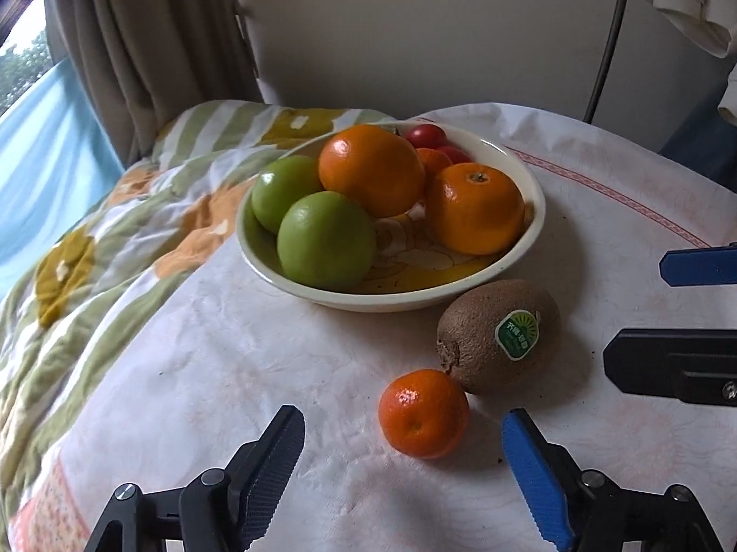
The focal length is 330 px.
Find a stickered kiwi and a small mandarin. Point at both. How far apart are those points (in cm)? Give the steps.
Stickered kiwi: at (500, 335), depth ≈ 12.9 cm
Small mandarin: at (423, 413), depth ≈ 12.0 cm
Gap across the image ≈ 4.3 cm
Depth gap = 12.9 − 12.0 = 0.9 cm
Straight-line distance = √(gap across the image² + depth gap²) = √(4.3² + 0.9²) = 4.4 cm
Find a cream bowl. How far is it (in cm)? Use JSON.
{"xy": [532, 182], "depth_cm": 19.2}
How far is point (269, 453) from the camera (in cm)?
8.3
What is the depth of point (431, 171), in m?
0.189
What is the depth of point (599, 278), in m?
0.191
